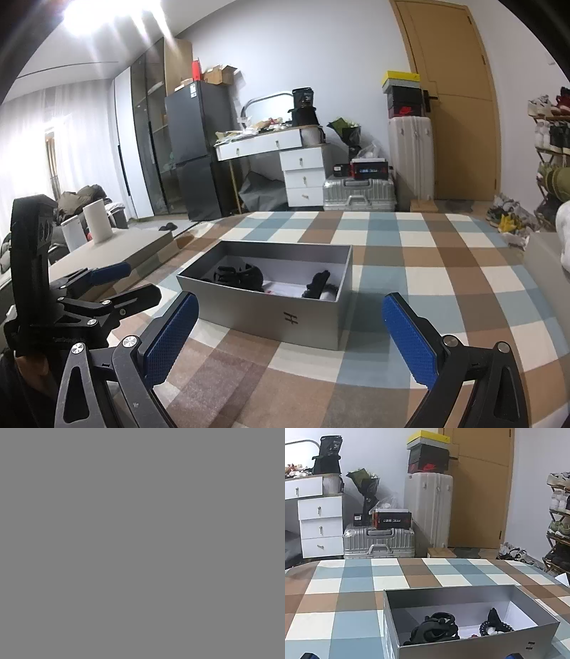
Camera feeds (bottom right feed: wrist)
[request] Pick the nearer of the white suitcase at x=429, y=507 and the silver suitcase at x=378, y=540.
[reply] The silver suitcase
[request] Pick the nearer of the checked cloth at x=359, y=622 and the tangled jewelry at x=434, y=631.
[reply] The tangled jewelry
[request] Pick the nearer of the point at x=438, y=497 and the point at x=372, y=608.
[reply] The point at x=372, y=608
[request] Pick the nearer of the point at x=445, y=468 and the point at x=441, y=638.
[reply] The point at x=441, y=638
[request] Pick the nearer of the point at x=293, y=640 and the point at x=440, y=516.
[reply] The point at x=293, y=640
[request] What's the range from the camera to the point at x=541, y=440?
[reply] 180 centimetres
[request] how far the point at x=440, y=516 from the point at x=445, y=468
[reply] 45 centimetres
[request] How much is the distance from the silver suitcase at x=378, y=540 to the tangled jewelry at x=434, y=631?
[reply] 122 centimetres
